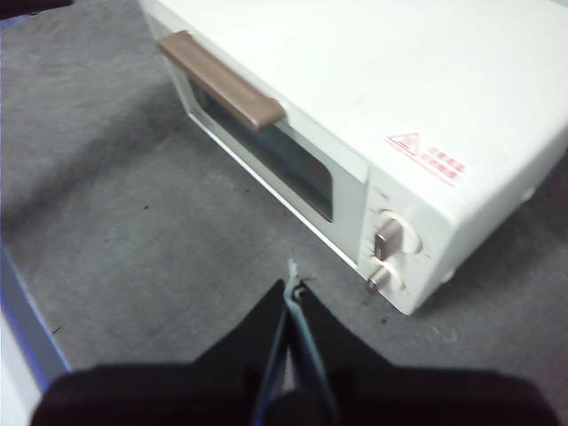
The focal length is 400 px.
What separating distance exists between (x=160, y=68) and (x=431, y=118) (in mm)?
487

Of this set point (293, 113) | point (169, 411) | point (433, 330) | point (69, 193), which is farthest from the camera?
point (69, 193)

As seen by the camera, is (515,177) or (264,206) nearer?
(515,177)

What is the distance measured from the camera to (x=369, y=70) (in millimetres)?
283

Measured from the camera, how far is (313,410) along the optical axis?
7.2 centimetres

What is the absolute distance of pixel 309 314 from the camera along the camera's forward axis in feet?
0.34

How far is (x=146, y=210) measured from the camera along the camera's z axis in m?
0.48

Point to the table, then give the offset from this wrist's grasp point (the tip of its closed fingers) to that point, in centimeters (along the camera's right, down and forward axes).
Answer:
(134, 222), offset (-18.5, -1.3, 34.1)

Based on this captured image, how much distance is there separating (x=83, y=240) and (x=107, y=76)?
283mm

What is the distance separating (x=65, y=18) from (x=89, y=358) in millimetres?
606

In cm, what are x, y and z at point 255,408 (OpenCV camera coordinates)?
(-0.6, 3.5, 7.1)

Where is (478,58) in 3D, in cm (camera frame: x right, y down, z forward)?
(13.0, -10.7, 28.0)

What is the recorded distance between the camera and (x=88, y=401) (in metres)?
0.05

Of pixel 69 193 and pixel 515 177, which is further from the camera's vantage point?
pixel 69 193

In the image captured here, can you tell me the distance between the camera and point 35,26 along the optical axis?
70.0 cm

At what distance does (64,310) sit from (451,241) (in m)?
0.39

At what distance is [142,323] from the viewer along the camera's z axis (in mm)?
412

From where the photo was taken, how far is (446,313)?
15.42 inches
